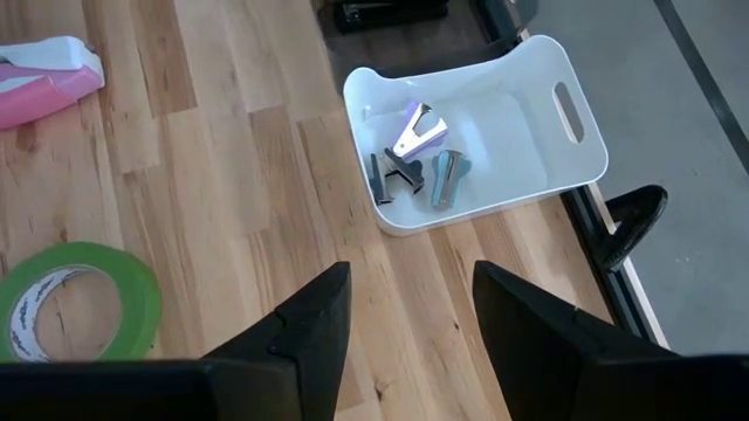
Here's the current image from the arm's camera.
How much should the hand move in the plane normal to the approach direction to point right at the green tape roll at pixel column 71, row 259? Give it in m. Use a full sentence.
To line the gripper up with the green tape roll at pixel column 71, row 259 in its own frame, it should move 0.265 m to the left and 0.089 m down.
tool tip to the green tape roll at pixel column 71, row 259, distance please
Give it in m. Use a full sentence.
Right now, the green tape roll at pixel column 71, row 259 is 0.331 m from the gripper tips.
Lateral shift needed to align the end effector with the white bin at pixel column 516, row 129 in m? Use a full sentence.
Centering the tool tip on the white bin at pixel column 516, row 129 calls for a sideways translation of 0.128 m to the right.
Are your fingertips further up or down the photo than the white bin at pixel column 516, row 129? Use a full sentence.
The fingertips are further down in the photo.
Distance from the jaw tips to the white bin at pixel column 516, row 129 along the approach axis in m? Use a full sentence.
Ignoring sideways offset, the white bin at pixel column 516, row 129 is ahead of the fingertips along the gripper's axis by 0.297 m.
